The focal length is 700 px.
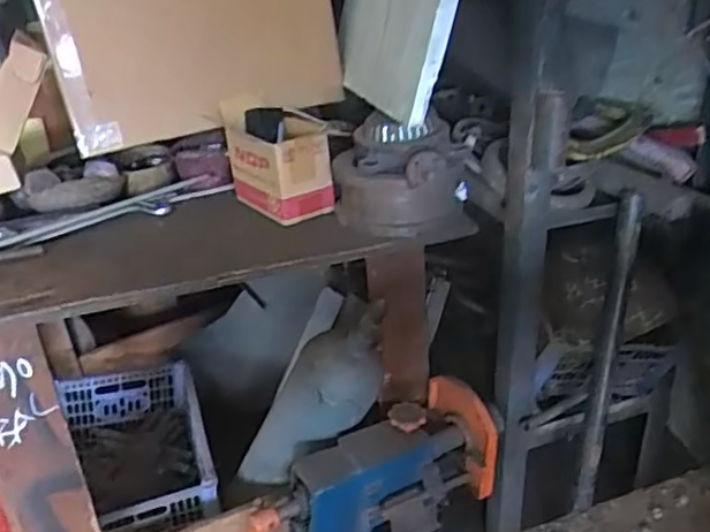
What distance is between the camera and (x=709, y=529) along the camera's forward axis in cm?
44.1

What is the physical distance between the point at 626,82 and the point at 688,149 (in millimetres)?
309

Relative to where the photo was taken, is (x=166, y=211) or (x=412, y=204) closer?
(x=412, y=204)

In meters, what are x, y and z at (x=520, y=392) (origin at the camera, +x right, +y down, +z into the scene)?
(0.299, 0.228, 1.267)

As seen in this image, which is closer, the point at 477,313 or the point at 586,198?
the point at 586,198

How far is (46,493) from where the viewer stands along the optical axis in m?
1.103

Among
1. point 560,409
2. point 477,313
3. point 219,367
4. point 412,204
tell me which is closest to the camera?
point 412,204

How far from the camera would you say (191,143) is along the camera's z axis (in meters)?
1.423

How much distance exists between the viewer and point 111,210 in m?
1.295

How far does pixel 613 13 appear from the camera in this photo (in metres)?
1.382

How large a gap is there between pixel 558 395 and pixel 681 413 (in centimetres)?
25.2

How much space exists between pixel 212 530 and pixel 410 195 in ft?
2.254

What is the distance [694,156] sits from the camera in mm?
1198

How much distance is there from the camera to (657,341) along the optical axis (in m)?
1.240

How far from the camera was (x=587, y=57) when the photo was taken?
51.38 inches

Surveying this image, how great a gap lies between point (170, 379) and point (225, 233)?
0.523 metres

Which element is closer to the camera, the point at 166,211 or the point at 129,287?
the point at 129,287

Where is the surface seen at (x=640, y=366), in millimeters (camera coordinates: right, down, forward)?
(520, 184, 1278)

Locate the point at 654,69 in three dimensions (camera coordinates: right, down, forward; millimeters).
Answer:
(557, -366, 1306)

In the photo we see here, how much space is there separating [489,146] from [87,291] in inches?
27.06

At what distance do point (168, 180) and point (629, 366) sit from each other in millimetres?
962

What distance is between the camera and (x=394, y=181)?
1091 millimetres

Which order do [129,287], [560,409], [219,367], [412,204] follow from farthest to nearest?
[219,367] → [560,409] → [412,204] → [129,287]
